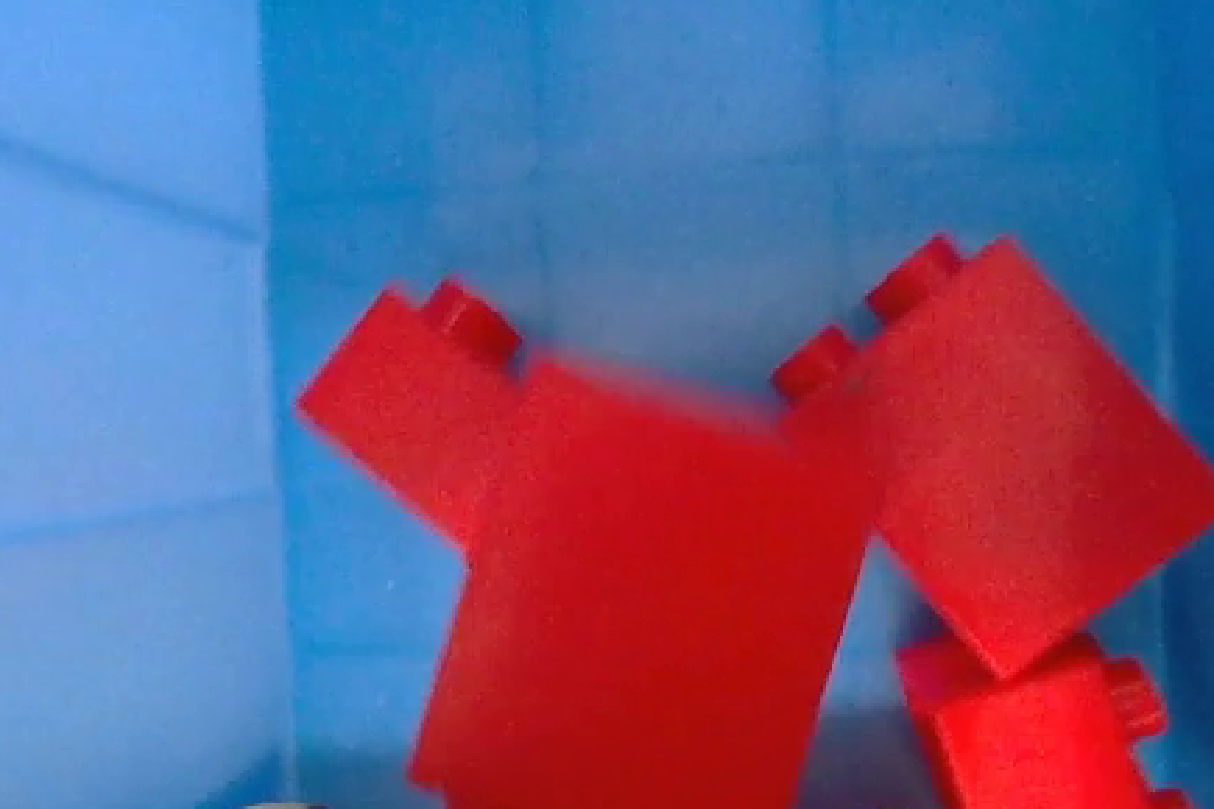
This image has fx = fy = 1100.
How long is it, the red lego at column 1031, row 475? Approximately 45 millimetres.
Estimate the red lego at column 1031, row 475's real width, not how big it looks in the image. Approximately 31 millimetres.
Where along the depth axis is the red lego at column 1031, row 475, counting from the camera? Approximately 120 millimetres.
